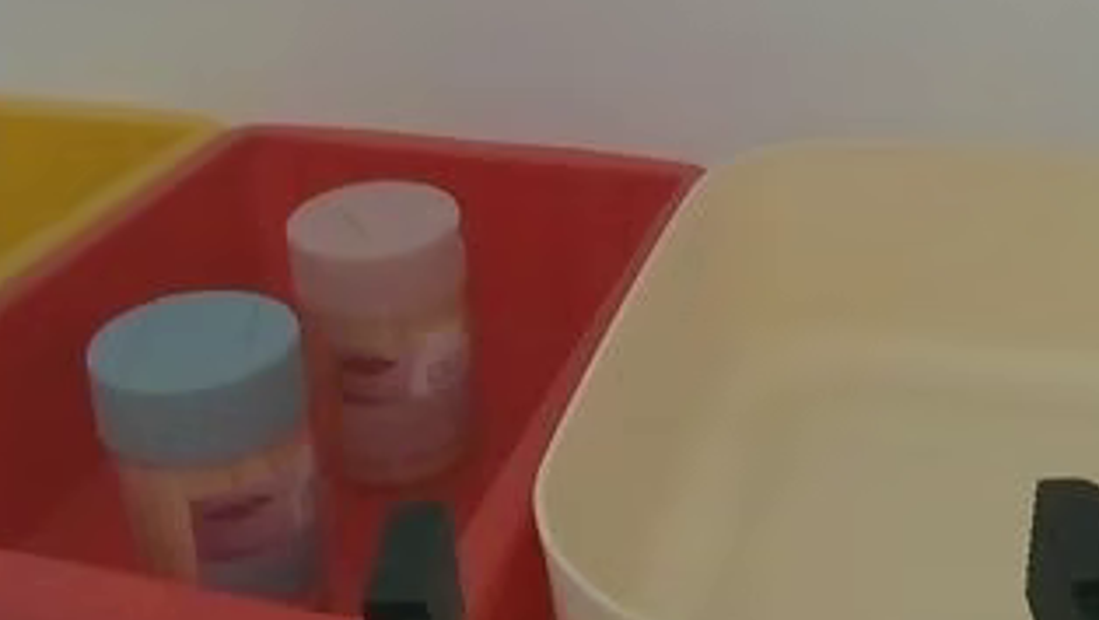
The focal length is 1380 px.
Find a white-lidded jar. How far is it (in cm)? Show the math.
Position in the image: (379, 257)
Edges: (366, 182), (416, 479)
Size in the image = √((416 − 366)² + (479 − 182)²) = 301 px
Physical size ≈ 8.7 cm
Depth = focal length × physical size ÷ size in the image = 1380 × 8.7 ÷ 301 = 39.9 cm
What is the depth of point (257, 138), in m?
0.486
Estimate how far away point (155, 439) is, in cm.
31.4
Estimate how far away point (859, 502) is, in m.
0.409
